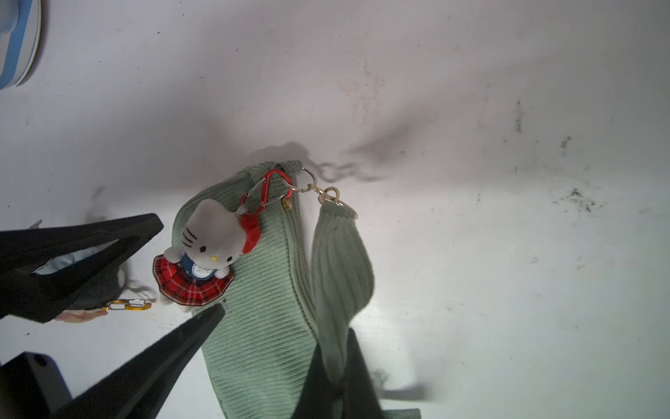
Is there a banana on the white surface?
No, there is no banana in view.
Exercise: find the lateral displacement from the fingertips to the sage-green corduroy bag near (260,327). (in centimetres) Roughly is fine.
Left 7 centimeters.
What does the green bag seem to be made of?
It seems to be made of ribbed fabric, like corduroy.
Report the distance the white cat plush near (211,236) lies ahead of the fingertips along the gripper's heading. (in centimetres) Roughly is fine.
10 centimeters.
Say how the jaws should travel, in their own frame, to arrive at the red carabiner near (269,189). (in centimetres) Roughly is fine.
Left 6 centimeters, up 1 centimeter, forward 13 centimeters.
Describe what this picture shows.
A black gripper is over a white, scuffed surface where a green ribbed bag lies with a white cat toy in a red plaid skirt attached to it, and other items are partly visible at the left.
